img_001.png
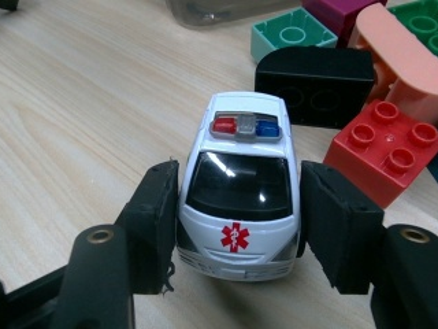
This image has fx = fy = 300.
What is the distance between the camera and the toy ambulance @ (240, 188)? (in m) 0.082
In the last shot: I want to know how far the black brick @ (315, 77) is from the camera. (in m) 0.122
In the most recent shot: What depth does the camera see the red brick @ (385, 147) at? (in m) 0.117
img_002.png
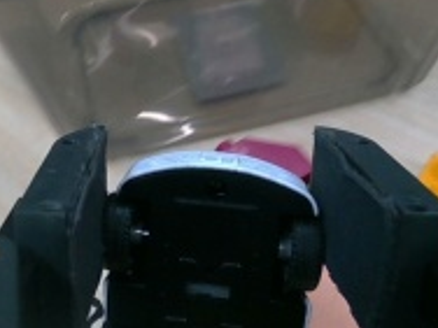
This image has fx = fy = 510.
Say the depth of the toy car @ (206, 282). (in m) 0.095
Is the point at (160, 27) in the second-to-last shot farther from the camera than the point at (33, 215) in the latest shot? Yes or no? Yes
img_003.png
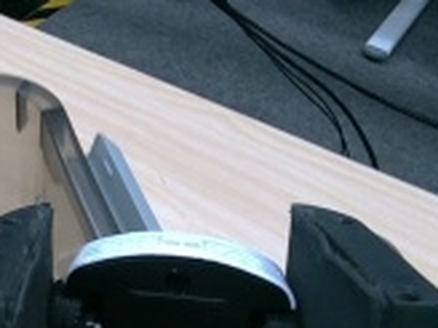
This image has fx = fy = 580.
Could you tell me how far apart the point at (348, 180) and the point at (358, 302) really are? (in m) 0.369
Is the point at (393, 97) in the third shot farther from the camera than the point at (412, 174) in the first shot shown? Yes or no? Yes
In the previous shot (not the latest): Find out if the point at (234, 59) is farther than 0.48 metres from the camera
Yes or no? No
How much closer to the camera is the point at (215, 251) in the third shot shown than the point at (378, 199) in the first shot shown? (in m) 0.029
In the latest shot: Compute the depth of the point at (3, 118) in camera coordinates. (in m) 0.263
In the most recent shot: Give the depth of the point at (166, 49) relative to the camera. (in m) 1.623
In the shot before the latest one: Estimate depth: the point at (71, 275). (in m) 0.070
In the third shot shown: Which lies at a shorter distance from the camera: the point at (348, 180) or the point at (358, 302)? point at (358, 302)
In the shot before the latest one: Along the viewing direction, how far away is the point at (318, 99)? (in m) 0.243
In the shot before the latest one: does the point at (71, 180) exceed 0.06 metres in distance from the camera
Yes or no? Yes
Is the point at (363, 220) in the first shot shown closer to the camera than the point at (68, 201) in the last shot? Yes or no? Yes
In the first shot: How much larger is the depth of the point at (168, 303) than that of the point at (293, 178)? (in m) 0.026
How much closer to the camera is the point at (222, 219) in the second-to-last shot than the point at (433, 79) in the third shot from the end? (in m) 0.024
